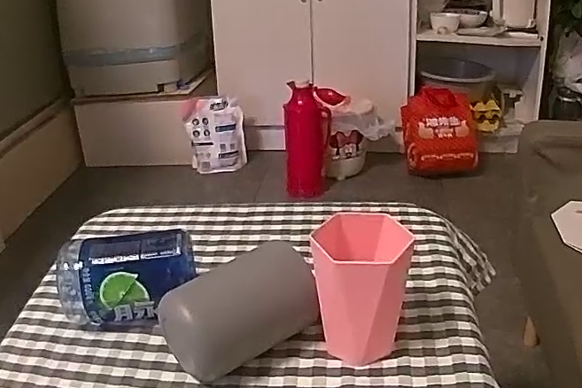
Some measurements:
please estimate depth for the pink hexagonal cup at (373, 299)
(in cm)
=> Roughly 34.9cm from the viewpoint.
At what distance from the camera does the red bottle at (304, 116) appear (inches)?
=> I'd estimate 60.7in.
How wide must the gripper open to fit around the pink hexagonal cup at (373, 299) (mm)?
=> I'd say 57mm.
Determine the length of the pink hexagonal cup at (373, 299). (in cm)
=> About 10.9cm, I think.
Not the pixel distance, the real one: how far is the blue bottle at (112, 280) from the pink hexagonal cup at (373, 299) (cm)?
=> Roughly 20.0cm.
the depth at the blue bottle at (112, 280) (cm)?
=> 39.4cm.
